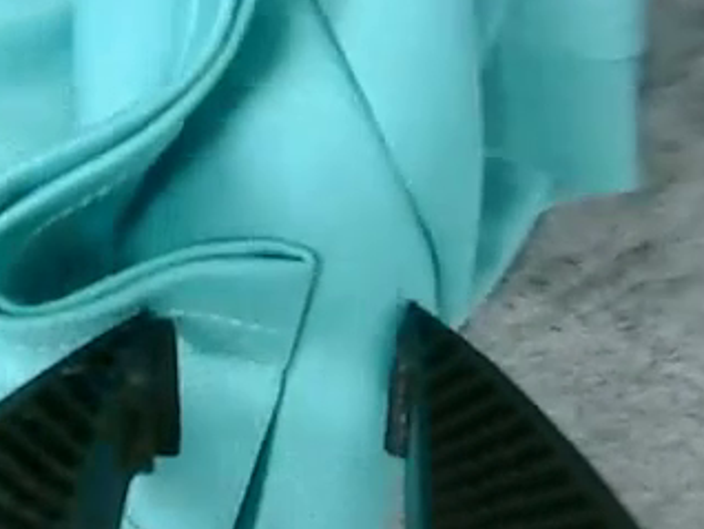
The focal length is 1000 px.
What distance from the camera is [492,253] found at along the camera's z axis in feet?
0.541

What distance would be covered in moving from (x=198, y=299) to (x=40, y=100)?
0.043 meters

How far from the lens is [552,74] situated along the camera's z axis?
14.1cm

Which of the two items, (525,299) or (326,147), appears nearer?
(326,147)

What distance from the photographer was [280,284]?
136 millimetres

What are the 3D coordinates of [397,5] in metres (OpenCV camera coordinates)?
(0.005, -0.031, 0.120)

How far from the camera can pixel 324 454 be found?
0.492ft

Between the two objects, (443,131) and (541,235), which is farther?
(541,235)

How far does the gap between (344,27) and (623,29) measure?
3.9cm

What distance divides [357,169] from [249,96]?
1.7 cm

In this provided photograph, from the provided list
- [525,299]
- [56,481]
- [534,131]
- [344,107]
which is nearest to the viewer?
[56,481]

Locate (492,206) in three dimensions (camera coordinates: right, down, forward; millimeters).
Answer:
(22, -9, 160)

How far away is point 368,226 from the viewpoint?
132 millimetres

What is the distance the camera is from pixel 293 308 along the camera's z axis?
13.9 cm

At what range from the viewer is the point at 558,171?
15.5cm

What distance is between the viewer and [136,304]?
135 millimetres

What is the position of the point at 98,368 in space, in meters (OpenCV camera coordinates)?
(-0.030, 0.013, 0.120)

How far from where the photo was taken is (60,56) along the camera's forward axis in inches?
5.81

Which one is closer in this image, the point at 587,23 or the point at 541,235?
the point at 587,23

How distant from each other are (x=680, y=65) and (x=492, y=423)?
0.066 meters

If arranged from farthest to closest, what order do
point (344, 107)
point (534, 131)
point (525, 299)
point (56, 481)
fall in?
point (525, 299) > point (534, 131) > point (344, 107) > point (56, 481)

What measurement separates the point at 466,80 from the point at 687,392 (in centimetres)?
9.6
